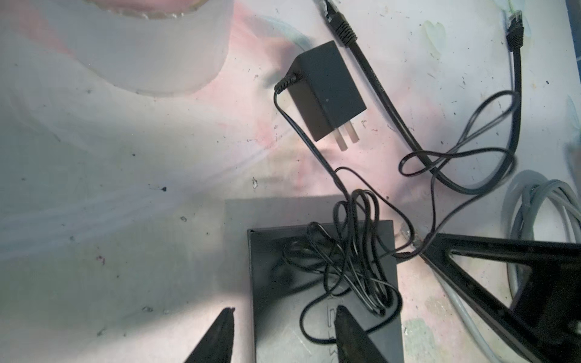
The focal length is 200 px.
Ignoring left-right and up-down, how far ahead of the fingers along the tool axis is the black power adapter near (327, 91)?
I'd say 85 millimeters.
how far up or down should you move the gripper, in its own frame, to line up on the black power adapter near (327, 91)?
The gripper should go 86 millimeters up.
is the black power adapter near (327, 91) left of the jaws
No
